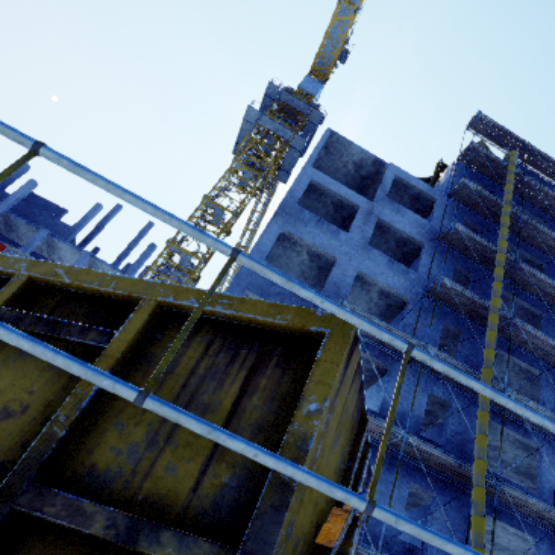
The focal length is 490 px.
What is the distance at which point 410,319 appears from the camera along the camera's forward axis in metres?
22.0

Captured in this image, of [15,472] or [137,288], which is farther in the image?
[137,288]

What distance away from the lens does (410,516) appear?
21334 mm

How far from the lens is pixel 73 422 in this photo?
2.10 meters

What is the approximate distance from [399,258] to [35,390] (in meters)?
26.2

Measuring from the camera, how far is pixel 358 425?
2572 mm

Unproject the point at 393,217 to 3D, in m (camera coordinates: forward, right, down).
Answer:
(25.36, 6.31, -3.21)

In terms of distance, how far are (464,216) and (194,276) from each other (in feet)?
62.5

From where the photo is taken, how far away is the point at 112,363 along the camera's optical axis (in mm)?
2259

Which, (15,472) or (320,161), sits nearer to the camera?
(15,472)

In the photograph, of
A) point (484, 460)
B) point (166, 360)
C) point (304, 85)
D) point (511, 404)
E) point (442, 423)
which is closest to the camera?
point (166, 360)

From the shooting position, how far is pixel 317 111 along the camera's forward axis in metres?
44.3

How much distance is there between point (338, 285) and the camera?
2173cm

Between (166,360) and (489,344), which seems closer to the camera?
(166,360)

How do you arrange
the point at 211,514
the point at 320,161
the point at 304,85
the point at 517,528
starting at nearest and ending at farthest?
the point at 211,514 → the point at 517,528 → the point at 320,161 → the point at 304,85

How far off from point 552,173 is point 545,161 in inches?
45.8

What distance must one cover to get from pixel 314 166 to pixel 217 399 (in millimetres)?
29004

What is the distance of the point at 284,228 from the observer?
74.1 ft

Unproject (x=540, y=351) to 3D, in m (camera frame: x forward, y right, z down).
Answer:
(22.53, 13.16, 3.67)

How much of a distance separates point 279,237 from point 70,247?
95.9ft

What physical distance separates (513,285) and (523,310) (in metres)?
2.11

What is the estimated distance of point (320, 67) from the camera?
1960 inches

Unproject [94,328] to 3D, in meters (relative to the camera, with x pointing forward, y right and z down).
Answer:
(2.44, -0.84, 0.24)
